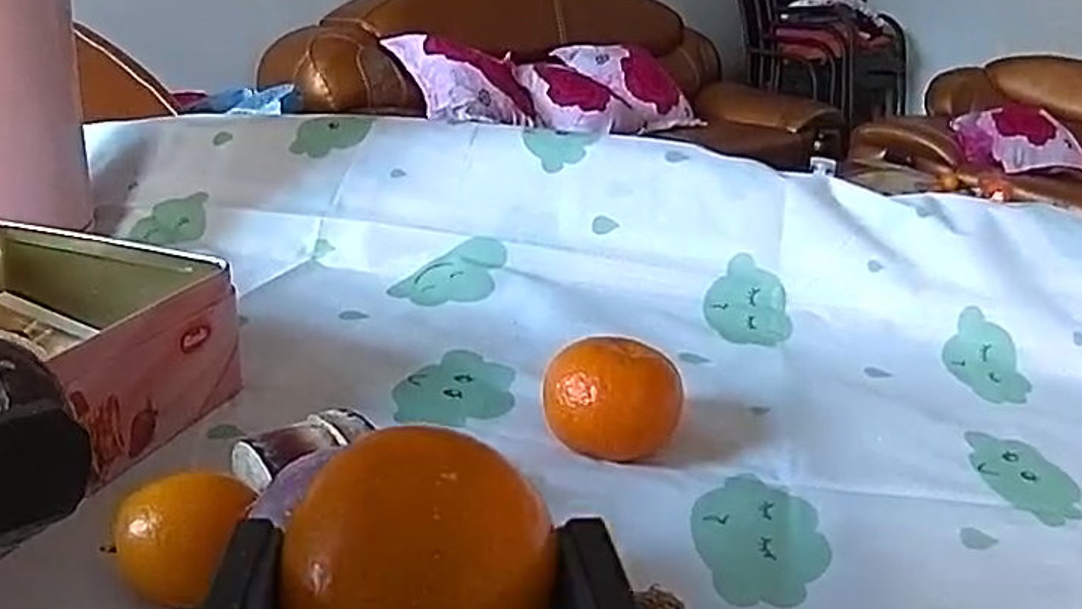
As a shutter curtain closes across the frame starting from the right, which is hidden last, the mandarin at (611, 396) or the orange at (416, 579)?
The orange.

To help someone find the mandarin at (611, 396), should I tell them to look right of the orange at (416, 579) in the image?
Yes.

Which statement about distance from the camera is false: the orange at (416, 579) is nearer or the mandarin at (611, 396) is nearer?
The mandarin is nearer.

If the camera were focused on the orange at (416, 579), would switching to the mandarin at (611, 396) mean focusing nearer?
No.

